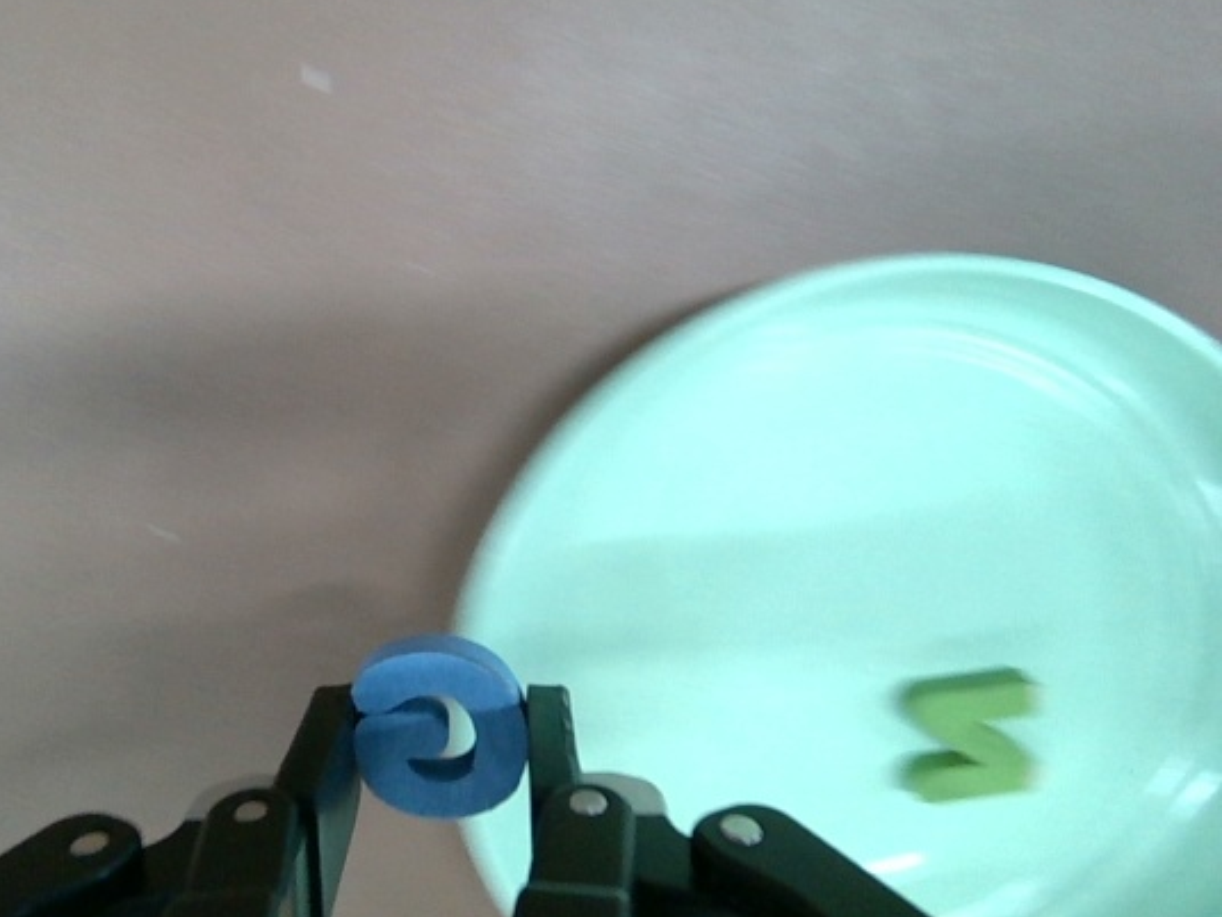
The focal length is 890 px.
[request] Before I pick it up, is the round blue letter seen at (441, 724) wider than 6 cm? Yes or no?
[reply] no
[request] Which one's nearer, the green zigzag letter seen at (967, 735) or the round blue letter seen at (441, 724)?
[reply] the round blue letter
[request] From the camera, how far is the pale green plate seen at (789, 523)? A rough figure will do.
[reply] 8 in
